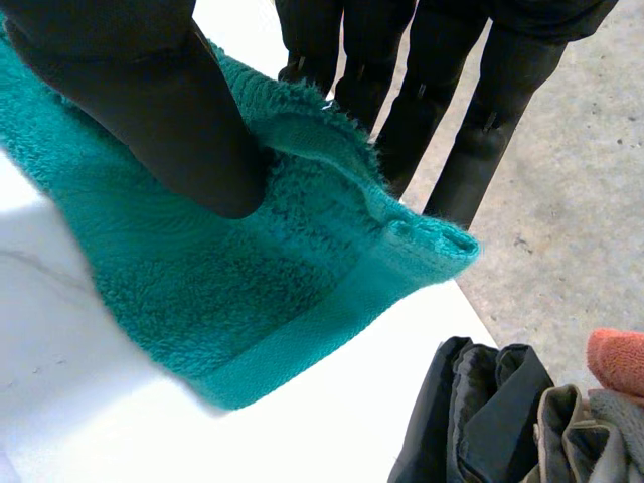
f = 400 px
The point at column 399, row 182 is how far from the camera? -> From where the picture was taken, the point at column 399, row 182 is about 14.7 centimeters away.
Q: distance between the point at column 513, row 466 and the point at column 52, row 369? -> distance from the point at column 513, row 466 to the point at column 52, row 369 is roughly 24.3 centimeters
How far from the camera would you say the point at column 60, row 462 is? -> Judging by eye, the point at column 60, row 462 is 11.3 centimeters from the camera.
